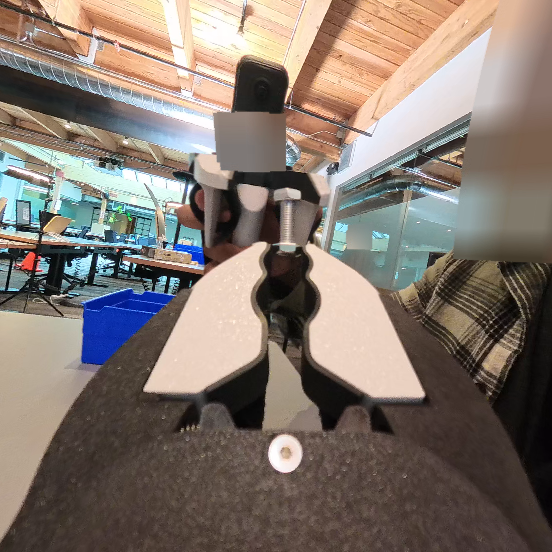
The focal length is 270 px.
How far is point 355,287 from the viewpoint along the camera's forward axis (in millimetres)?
96

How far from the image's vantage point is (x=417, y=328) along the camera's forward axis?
80 millimetres

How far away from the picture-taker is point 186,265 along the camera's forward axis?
1.828m

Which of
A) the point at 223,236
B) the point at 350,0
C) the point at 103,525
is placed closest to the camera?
the point at 103,525

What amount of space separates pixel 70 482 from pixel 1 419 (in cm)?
39.3

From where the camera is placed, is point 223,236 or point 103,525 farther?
point 223,236

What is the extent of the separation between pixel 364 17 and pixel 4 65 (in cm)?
443.9

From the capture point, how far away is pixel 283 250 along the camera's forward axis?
0.438ft

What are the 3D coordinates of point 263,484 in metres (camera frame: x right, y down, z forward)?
(-0.002, 0.035, 0.047)

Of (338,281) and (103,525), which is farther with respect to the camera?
(338,281)

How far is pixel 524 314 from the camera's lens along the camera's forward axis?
0.223 metres

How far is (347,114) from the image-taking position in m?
3.893

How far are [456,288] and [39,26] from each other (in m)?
5.207

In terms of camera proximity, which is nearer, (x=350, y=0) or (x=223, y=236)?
(x=223, y=236)

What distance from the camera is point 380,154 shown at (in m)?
3.208

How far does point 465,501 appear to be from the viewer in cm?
4.4

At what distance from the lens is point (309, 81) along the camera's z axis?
338.5cm

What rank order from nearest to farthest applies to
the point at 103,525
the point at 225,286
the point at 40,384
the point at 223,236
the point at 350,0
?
the point at 103,525
the point at 225,286
the point at 223,236
the point at 40,384
the point at 350,0

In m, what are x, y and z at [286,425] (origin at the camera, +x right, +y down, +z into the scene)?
(0.016, 0.212, 0.396)

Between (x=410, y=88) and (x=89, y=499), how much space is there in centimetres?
364.4

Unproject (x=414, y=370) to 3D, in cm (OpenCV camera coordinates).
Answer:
(3.5, 2.4, 6.8)

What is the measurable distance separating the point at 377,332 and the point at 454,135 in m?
3.000

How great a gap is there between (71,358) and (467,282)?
611 millimetres
